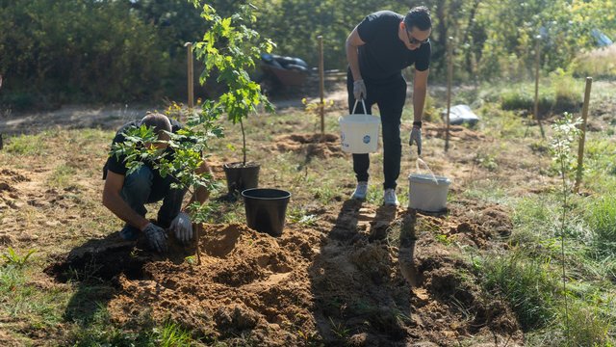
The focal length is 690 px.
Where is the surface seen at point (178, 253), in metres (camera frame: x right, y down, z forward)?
(-0.83, 0.51, 4.41)

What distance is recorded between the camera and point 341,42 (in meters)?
15.3

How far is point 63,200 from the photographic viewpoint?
5.75 m

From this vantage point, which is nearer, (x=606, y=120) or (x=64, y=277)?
(x=64, y=277)

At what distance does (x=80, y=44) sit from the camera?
11.6 meters

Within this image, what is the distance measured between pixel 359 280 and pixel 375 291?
13cm

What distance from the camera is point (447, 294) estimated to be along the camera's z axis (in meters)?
4.32

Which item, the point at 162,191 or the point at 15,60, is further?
the point at 15,60

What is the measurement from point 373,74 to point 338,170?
188cm

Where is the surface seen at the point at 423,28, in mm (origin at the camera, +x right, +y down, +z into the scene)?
(848, -1059, 5035)

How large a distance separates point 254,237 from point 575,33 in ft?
45.1

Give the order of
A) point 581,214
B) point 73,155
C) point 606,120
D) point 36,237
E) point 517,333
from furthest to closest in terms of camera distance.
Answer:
1. point 606,120
2. point 73,155
3. point 581,214
4. point 36,237
5. point 517,333

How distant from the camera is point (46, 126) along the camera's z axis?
9102 mm

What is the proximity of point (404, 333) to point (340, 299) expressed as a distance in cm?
44

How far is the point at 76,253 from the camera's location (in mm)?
4309

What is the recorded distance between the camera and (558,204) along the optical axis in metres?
6.02

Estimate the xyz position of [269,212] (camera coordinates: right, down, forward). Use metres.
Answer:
(-0.27, 0.27, 4.86)

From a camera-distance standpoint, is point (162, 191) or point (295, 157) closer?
point (162, 191)

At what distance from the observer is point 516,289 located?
4191mm

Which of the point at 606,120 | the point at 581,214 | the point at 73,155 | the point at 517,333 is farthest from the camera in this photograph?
the point at 606,120

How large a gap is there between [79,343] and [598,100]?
1018cm

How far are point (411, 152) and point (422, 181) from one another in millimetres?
2819

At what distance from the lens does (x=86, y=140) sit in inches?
321
